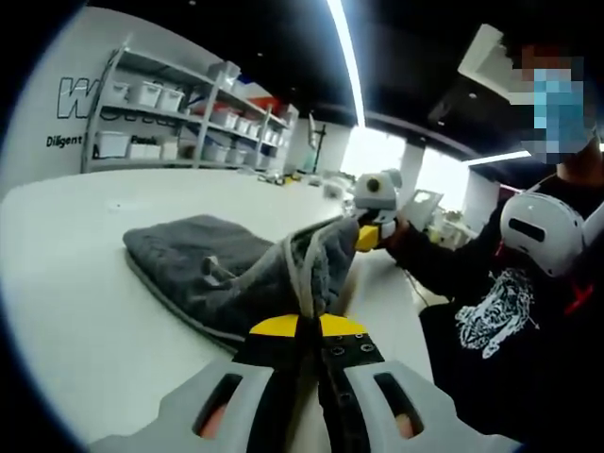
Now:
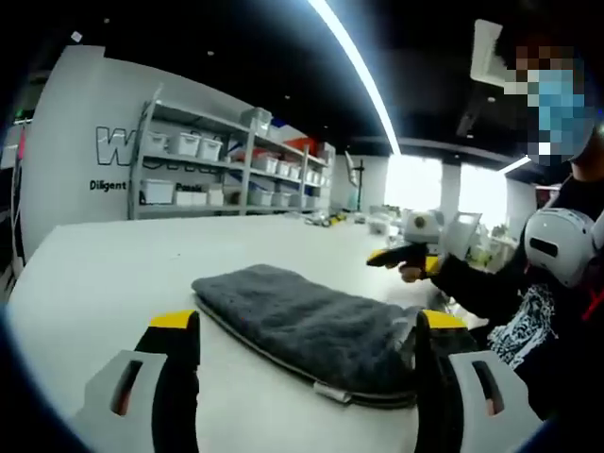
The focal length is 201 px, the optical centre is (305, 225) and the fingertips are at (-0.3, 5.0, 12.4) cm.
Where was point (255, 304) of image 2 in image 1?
[188, 260]
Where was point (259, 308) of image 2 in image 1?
[192, 265]
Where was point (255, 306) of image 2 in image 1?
[188, 262]
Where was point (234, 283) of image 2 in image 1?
[169, 235]
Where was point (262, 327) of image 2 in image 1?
[192, 288]
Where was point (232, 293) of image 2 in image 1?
[164, 246]
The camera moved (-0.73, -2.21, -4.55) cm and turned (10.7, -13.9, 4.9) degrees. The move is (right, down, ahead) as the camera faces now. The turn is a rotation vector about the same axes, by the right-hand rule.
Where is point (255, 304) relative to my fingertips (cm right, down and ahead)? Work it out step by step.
Same point in image 1: (188, 260)
Lens distortion: too large to triangulate
Estimated depth ≈ 24.6 cm
Right of the camera ≈ -6.7 cm
Down from the camera ≈ 10.4 cm
From the fingertips = (right, down, depth) − fingertips = (-6.7, 10.4, 24.6) − (-0.3, 5.0, 12.4) = (-6.4, 5.4, 12.2) cm
Would closing now pinch that exact spot? no
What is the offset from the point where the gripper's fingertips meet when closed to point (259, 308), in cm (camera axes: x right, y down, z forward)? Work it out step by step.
Same point in image 1: (192, 265)
Lens distortion: too large to triangulate
Estimated depth ≈ 23.7 cm
Right of the camera ≈ -6.0 cm
Down from the camera ≈ 10.5 cm
From the fingertips = (right, down, depth) − fingertips = (-6.0, 10.5, 23.7) − (-0.3, 5.0, 12.4) = (-5.7, 5.5, 11.3) cm
Would closing now pinch that exact spot? no
